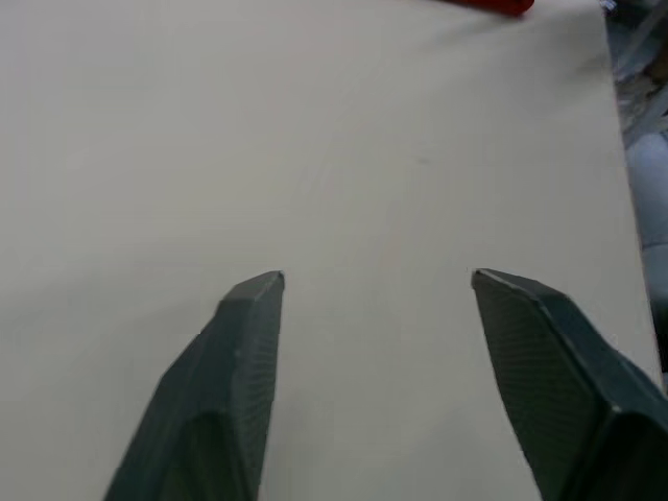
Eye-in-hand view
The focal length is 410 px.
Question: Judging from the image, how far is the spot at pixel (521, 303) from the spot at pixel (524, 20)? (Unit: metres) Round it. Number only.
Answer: 0.34

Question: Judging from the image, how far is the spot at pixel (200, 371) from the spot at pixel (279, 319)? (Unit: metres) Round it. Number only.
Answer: 0.03

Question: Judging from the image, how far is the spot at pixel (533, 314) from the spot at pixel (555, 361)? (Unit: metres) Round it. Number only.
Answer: 0.01

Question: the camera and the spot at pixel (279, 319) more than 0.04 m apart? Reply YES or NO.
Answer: YES

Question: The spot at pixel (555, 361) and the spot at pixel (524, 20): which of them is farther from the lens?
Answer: spot at pixel (524, 20)

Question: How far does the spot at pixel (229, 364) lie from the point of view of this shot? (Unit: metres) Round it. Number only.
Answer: 0.06

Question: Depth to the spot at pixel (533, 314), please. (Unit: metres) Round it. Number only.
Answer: 0.07

